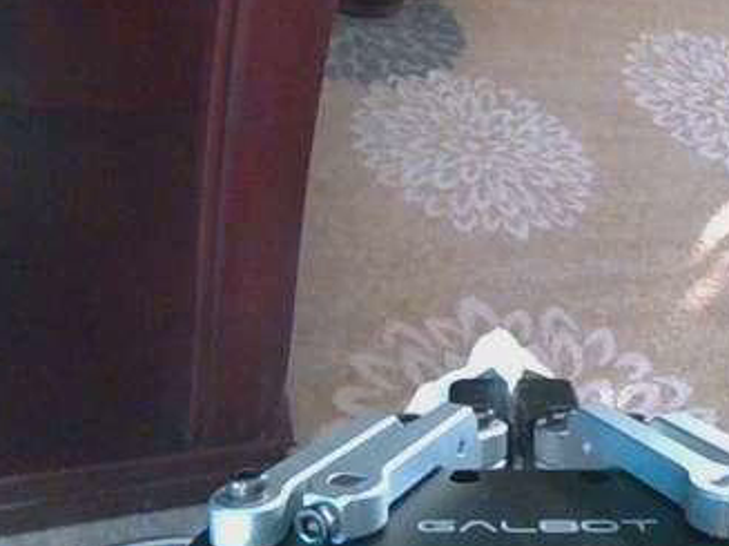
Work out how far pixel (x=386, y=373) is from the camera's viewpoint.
85.0 cm.

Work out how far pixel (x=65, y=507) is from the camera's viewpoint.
67.6 cm.

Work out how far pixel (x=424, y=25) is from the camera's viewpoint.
132.7 cm.

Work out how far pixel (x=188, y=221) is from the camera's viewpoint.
56.9 cm.

